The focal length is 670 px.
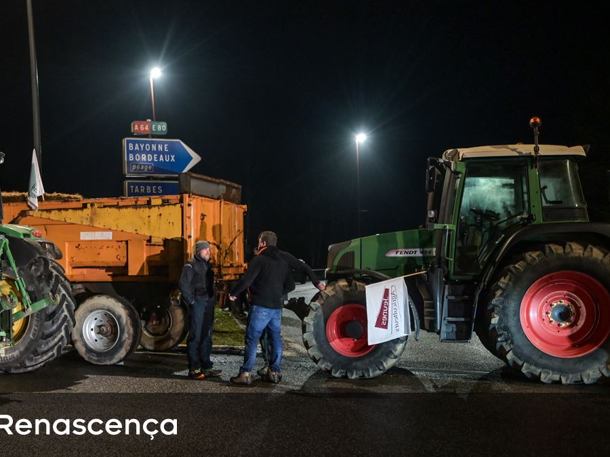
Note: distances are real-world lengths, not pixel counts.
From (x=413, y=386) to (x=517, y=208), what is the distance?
2578 millimetres

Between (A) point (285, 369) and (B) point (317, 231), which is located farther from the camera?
(B) point (317, 231)

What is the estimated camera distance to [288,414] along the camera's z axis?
20.7 feet

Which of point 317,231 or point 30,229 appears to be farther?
point 317,231

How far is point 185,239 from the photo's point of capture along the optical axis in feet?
32.9

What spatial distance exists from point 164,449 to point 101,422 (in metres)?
1.05

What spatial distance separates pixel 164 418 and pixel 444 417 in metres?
2.58

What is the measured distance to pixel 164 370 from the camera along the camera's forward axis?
28.6ft

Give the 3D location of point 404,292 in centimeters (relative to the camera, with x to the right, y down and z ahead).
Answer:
(119, 77, 795)

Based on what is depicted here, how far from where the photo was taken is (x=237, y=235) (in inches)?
452

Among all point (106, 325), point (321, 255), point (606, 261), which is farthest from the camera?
point (321, 255)

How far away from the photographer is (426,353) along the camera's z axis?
390 inches

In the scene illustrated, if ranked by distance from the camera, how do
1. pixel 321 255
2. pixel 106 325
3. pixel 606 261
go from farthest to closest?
1. pixel 321 255
2. pixel 106 325
3. pixel 606 261

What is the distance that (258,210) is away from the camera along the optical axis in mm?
46107

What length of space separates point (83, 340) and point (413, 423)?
5445 millimetres

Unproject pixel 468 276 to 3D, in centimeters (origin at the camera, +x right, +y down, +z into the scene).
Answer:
(203, 60, 822)

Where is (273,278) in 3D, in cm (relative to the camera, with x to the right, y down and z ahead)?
(-37, 59, 791)

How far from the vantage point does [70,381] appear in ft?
26.3

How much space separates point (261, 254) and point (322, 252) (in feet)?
128

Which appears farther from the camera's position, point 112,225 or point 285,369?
point 112,225

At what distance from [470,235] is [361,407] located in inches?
112

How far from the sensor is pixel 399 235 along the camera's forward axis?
8.68 metres

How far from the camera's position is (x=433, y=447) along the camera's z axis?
5216mm
